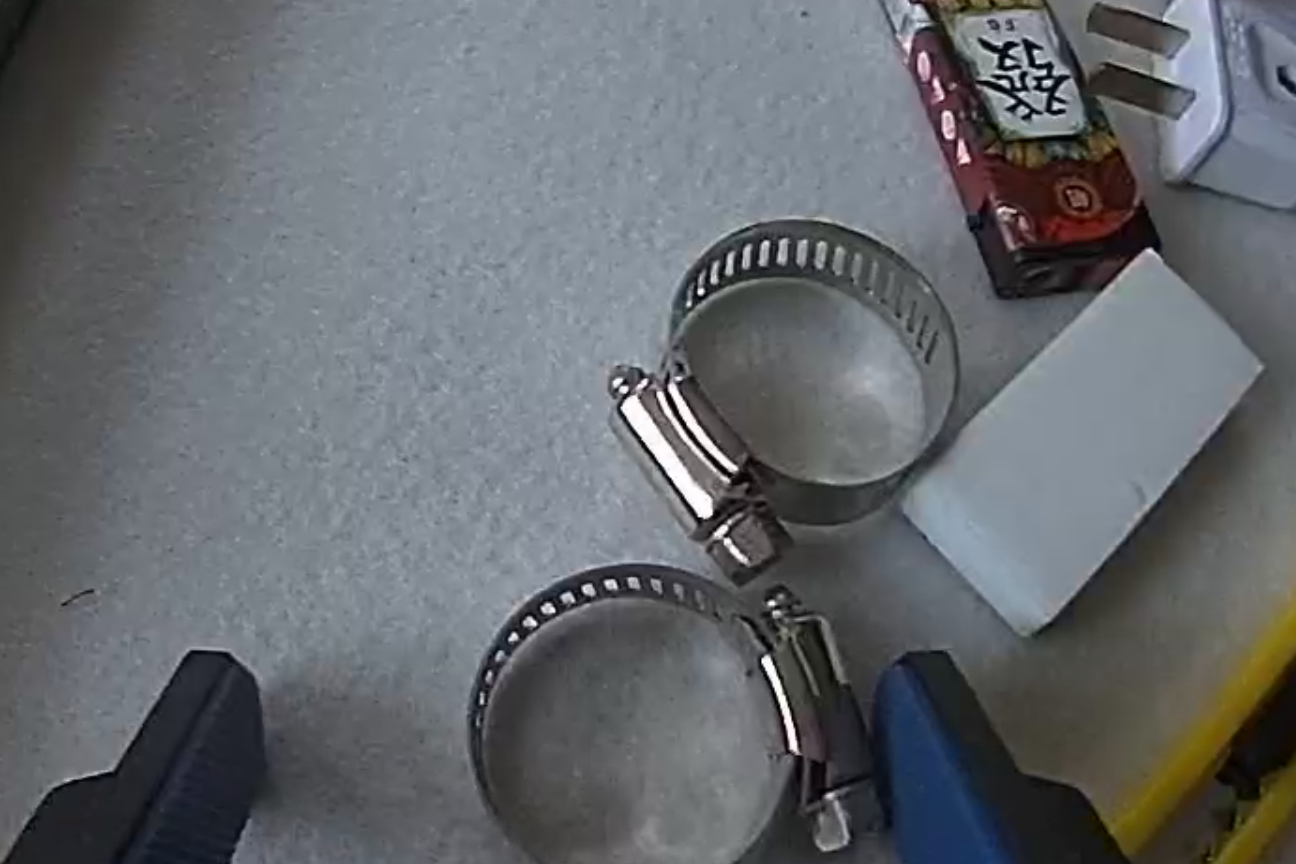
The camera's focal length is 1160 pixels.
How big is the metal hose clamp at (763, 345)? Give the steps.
True size ≈ 3.7 cm
Edges: (699, 255), (878, 507)
Size in pixels = sqrt((878 - 699)^2 + (507 - 255)^2) = 309 px
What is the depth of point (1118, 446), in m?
0.123
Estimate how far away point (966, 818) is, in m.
0.088
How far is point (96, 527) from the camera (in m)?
0.131
